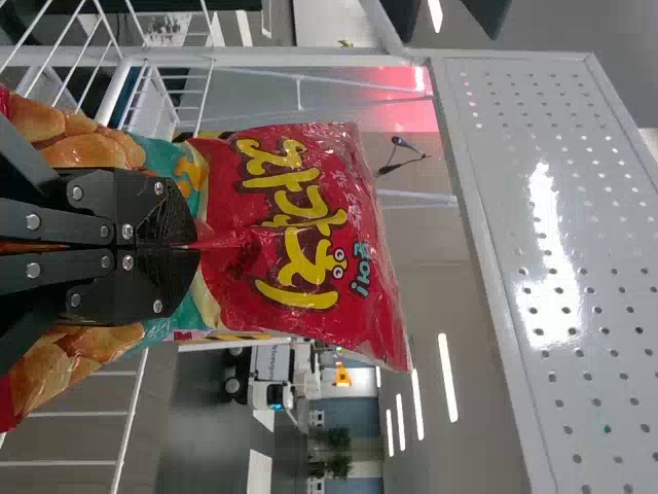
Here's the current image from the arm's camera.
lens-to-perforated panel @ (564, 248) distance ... 32.4 cm
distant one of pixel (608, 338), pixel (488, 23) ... Pixel (488, 23)
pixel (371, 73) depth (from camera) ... 209.9 cm
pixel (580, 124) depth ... 40.0 cm
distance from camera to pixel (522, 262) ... 31.6 cm
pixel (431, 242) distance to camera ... 150.1 cm
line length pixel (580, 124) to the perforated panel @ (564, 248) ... 15.6 cm
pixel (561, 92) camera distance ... 42.4 cm
